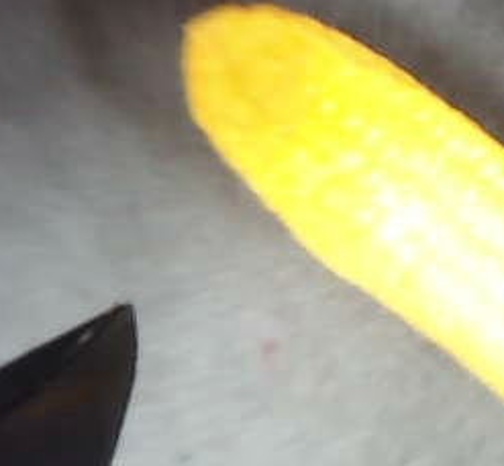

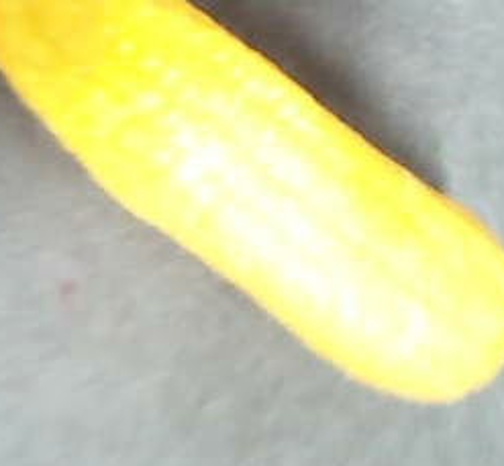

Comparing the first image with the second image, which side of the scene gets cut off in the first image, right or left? right
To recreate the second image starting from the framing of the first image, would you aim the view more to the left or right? right
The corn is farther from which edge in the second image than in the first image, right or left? right
